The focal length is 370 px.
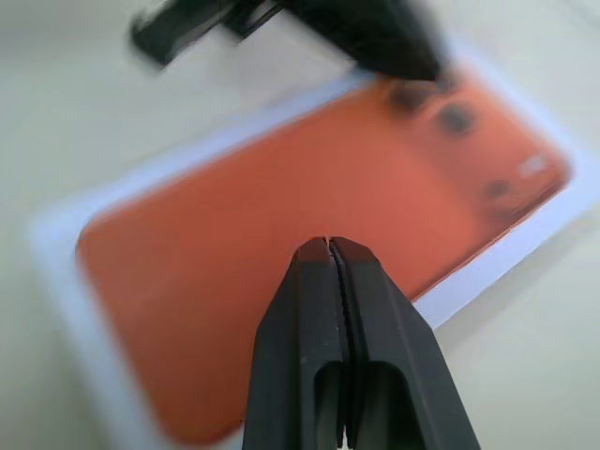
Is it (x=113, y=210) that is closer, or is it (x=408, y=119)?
(x=113, y=210)

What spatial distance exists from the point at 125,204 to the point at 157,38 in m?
0.056

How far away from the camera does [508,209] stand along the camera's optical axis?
142 millimetres

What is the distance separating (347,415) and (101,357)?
6.7 cm

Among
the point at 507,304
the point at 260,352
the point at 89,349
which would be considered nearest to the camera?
the point at 260,352

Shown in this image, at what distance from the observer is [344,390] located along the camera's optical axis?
0.062 meters

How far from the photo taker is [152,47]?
0.121m

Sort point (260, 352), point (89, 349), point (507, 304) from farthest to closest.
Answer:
point (507, 304), point (89, 349), point (260, 352)

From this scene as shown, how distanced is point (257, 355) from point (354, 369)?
0.64 inches

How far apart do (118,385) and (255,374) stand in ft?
0.177

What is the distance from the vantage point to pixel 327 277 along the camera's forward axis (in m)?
0.074

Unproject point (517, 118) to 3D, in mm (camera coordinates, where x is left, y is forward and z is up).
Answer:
(-101, 166, 48)

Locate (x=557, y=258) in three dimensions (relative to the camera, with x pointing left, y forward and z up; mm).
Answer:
(-98, 136, -12)

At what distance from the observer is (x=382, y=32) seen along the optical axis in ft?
0.417

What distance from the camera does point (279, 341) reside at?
0.063 m

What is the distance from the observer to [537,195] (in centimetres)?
14.8

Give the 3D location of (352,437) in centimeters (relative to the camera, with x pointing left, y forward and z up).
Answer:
(-1.0, 6.6, -3.8)

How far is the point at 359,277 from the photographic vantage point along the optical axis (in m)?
0.072

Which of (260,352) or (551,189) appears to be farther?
(551,189)

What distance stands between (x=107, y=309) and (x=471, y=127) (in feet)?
0.510

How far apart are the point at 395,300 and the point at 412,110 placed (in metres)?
0.115

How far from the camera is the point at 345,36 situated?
0.420 ft

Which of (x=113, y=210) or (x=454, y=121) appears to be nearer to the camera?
(x=113, y=210)
